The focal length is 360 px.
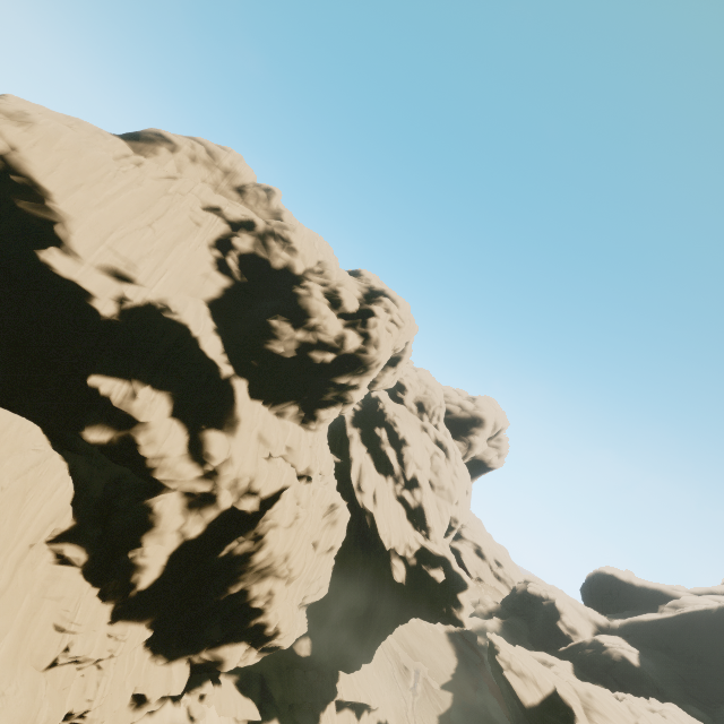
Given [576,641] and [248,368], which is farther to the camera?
[576,641]

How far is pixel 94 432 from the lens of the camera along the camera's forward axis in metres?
23.0

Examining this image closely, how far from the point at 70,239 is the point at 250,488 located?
20335 mm

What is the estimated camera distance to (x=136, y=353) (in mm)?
25922

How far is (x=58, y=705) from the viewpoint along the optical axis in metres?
17.0

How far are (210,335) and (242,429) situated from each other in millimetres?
7482

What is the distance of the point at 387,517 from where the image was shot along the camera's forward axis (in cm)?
4422

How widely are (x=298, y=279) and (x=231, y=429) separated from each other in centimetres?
1584

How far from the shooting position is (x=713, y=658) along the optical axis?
57.0m

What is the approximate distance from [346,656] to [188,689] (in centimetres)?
1831

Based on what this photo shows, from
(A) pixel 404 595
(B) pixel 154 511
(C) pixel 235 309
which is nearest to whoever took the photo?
(B) pixel 154 511

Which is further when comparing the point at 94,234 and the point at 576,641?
the point at 576,641

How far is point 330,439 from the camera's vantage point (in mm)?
53500

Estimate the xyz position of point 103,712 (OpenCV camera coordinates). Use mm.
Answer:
(-13835, 18739, 19375)

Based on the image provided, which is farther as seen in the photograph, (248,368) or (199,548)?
(248,368)

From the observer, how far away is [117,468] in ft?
85.7

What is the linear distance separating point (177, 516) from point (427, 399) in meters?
47.8

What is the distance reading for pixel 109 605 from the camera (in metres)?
20.9

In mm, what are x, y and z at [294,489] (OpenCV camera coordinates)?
(-5200, 9833, 27969)

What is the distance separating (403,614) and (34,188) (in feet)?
169

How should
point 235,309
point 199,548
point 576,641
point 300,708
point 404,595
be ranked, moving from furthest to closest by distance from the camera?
point 576,641, point 404,595, point 300,708, point 235,309, point 199,548

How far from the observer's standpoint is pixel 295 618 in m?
34.6

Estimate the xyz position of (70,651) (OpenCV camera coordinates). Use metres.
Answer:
(-14.84, 14.72, 18.44)
